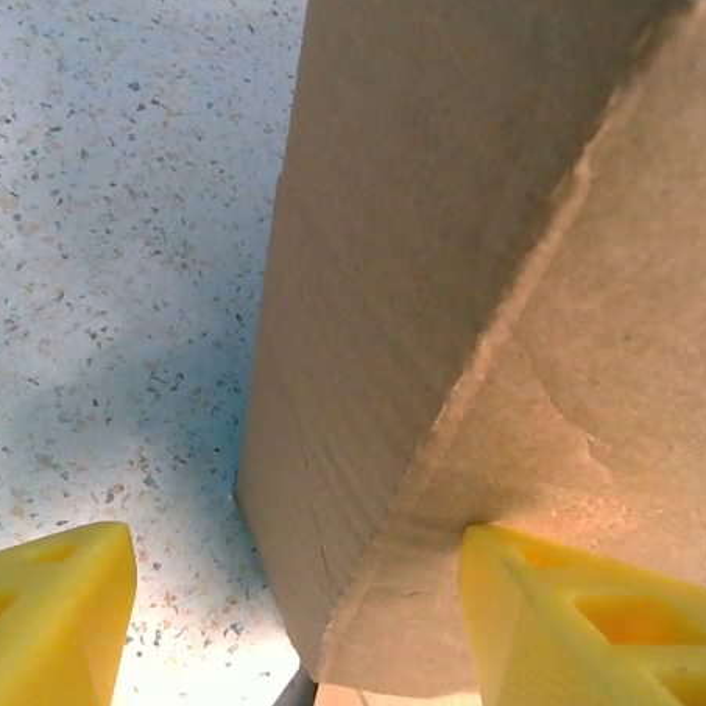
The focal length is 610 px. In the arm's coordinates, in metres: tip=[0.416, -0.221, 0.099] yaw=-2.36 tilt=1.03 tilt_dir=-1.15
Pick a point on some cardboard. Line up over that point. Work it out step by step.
Cardboard: pixel (522, 329)
Going straight down, the gripper lands at: (136, 584)
Error right in the picture ≈ -0.001 m
Error up in the picture ≈ 0.018 m
Picture right, in the arm's axes = (cos(yaw), sin(yaw)) = (cos(-2.36), sin(-2.36)) = (-0.710, -0.704)
Picture up, in the arm's axes = (-sin(yaw), cos(yaw)) = (0.704, -0.710)
Move = error right × picture right + error up × picture up = -0.001 × (-0.710, -0.704) + 0.018 × (0.704, -0.710) = (0.013, -0.012) m
Target = tip + move = (0.416, -0.221) + (0.013, -0.012) = (0.429, -0.233) m
Length of the move = √(0.013² + (-0.012)²) = 0.018 m
Lined up before moving (within 0.02 m)? 0.018 < 0.02, so yes
